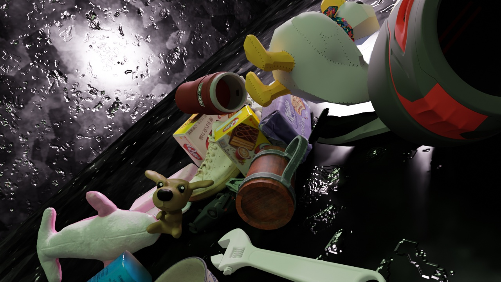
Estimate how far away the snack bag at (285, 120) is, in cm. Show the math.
Opposite edges: (285, 95), (285, 147)
True size ~ 9.7 cm
Size in the image = 147 - 95 = 52 px
Focal length ~ 360 px
Depth = focal length * true size / size in the image = 360 * 9.7 / 52 = 67.2 cm
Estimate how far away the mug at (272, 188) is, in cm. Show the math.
Opposite edges: (296, 136), (278, 228)
True size ~ 13.5 cm
Size in the image = sqrt((296 - 278)**2 + (228 - 136)**2) = 94 px
Depth = focal length * true size / size in the image = 360 * 13.5 / 94 = 51.7 cm
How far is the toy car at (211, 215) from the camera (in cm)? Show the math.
Opposite edges: (190, 232), (233, 193)
True size ~ 9.8 cm
Size in the image = sqrt((233 - 190)**2 + (232 - 193)**2) = 58 px
Depth = focal length * true size / size in the image = 360 * 9.8 / 58 = 60.8 cm
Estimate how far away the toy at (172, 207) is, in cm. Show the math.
Opposite edges: (152, 180), (212, 180)
True size ~ 11.0 cm
Size in the image = 212 - 152 = 60 px
Depth = focal length * true size / size in the image = 360 * 11.0 / 60 = 66.0 cm
